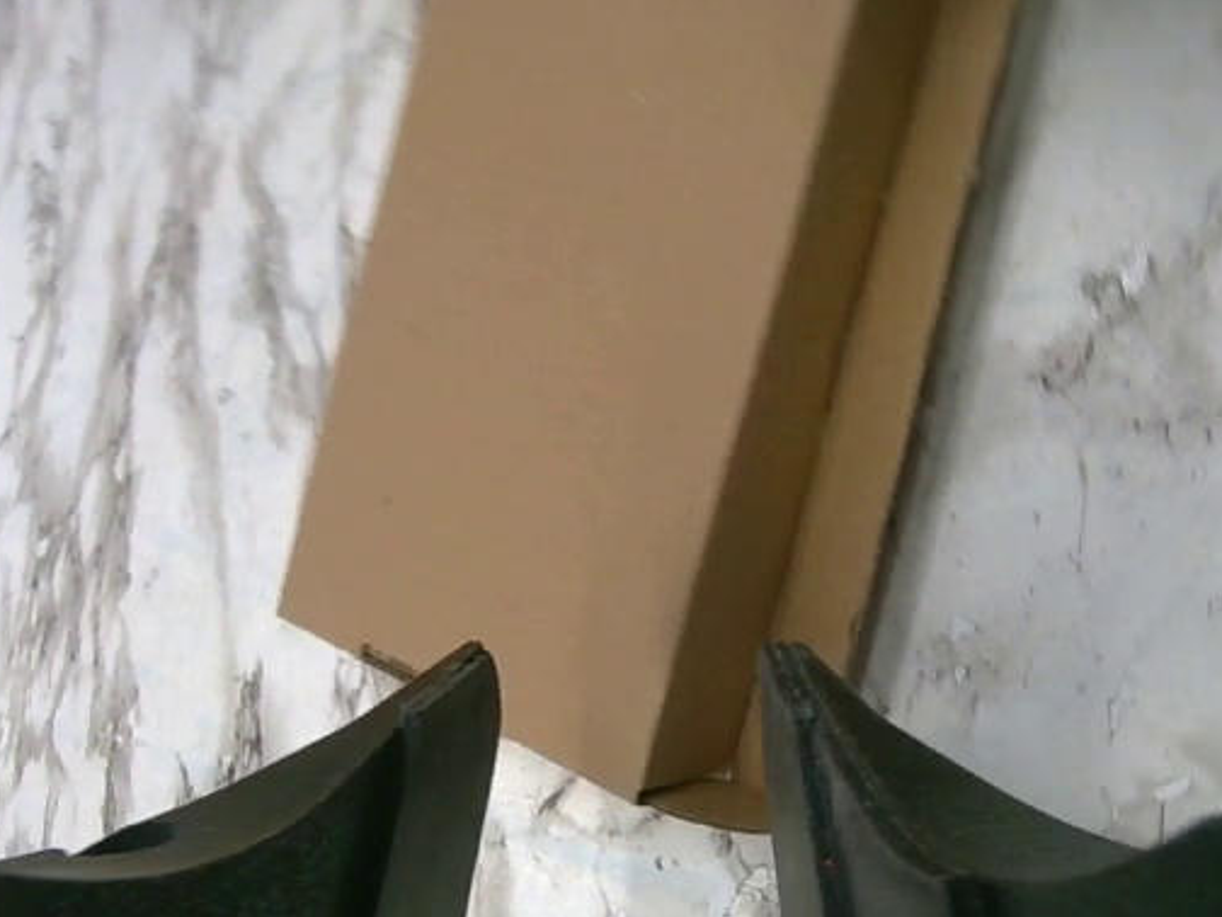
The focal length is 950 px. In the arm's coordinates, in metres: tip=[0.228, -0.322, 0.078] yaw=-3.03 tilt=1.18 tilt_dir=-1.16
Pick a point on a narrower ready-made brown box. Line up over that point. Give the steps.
Narrower ready-made brown box: pixel (629, 369)
Where the gripper would land: (810, 685)
Gap right in the picture: about -0.020 m
Gap up in the picture: about 0.063 m
Picture right, in the arm's axes = (cos(yaw), sin(yaw)) = (cos(-3.03), sin(-3.03)) = (-0.994, -0.111)
Picture up, in the arm's axes = (-sin(yaw), cos(yaw)) = (0.111, -0.994)
Move = gap right * picture right + gap up * picture up = -0.020 * (-0.994, -0.111) + 0.063 * (0.111, -0.994) = (0.027, -0.060) m
Goal = tip + move = (0.228, -0.322) + (0.027, -0.060) = (0.255, -0.382) m
Length of the move = sqrt(0.027^2 + (-0.060)^2) = 0.066 m
Already lined up (within 0.02 m)? 0.066 >= 0.02, so no
